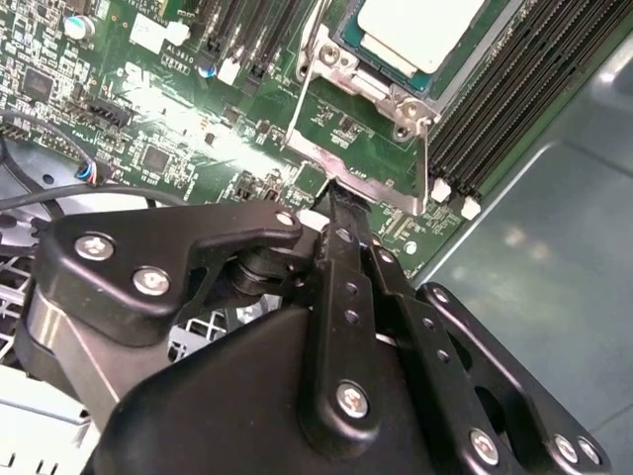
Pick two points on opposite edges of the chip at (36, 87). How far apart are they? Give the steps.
Real size ≈ 1.3 cm
Edge pixels: (32, 98), (42, 73)
Apparent size = √((42 − 32)² + (98 − 73)²) = 27 px
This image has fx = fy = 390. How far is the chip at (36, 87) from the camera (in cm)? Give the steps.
Depth = focal length × real size ÷ apparent size = 390 × 1.3 ÷ 27 = 18.8 cm
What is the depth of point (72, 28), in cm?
15.8
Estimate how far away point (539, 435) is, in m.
0.081
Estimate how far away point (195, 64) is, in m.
0.176
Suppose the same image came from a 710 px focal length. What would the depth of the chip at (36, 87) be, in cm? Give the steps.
Depth = focal length × real size ÷ apparent size = 710 × 1.3 ÷ 27 = 34.2 cm
